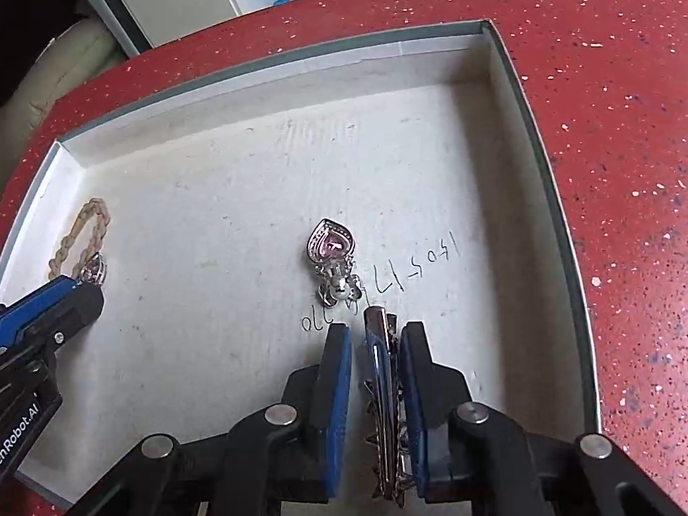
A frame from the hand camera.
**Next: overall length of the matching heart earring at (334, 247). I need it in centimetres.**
Roughly 3.3 cm.

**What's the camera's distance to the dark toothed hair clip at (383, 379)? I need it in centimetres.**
Roughly 11.5 cm.

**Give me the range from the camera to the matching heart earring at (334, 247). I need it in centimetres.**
Roughly 14.9 cm.

